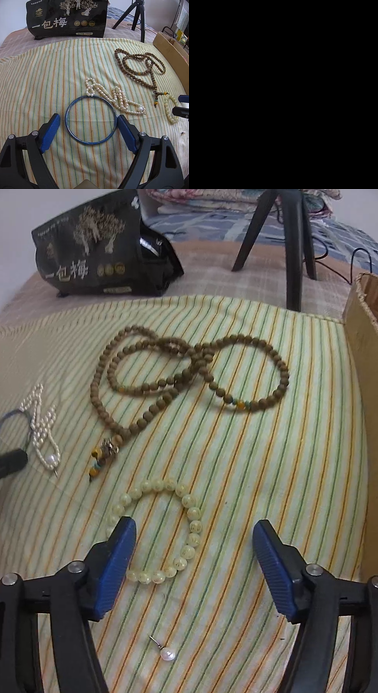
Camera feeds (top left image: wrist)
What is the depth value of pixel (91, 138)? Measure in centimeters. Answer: Roughly 10.4 centimeters.
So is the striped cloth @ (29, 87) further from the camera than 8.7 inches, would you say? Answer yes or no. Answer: no
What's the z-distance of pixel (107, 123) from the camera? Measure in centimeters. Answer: Estimated at 11.5 centimeters.
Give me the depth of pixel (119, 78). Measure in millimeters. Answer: I'd say 154 millimeters.
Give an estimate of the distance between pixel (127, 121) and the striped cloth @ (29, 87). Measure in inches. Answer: About 6.2 inches.
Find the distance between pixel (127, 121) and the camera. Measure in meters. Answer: Looks like 0.096 meters.
